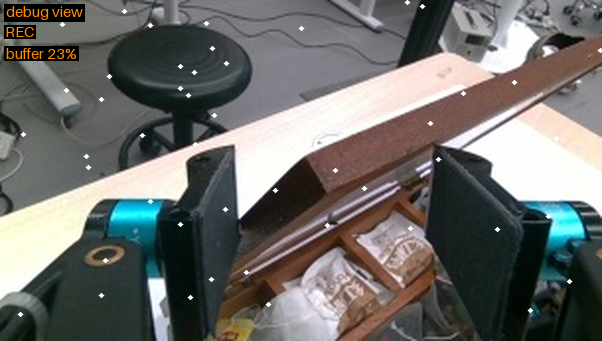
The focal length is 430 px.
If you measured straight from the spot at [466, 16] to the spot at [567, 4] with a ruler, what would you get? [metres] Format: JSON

{"result_m": 1.21}

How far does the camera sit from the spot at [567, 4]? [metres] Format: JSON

{"result_m": 2.65}

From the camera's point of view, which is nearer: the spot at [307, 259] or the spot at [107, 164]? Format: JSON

{"result": "spot at [307, 259]"}

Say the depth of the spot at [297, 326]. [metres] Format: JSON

{"result_m": 0.24}

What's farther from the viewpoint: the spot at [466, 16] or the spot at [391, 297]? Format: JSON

{"result": "spot at [466, 16]"}

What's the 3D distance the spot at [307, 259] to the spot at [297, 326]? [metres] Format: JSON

{"result_m": 0.05}

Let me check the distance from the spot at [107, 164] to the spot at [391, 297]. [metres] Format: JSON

{"result_m": 1.19}

